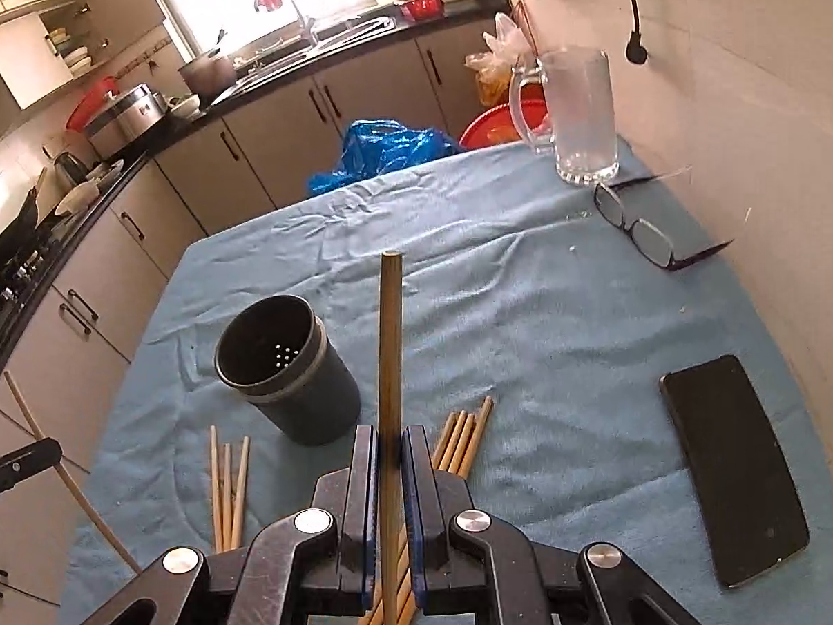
1. Does dragging the cup rightward take it away from the middle of the image?
yes
2. When adding a border on one side to centre the cup, which side is left without a border, left or right?
left
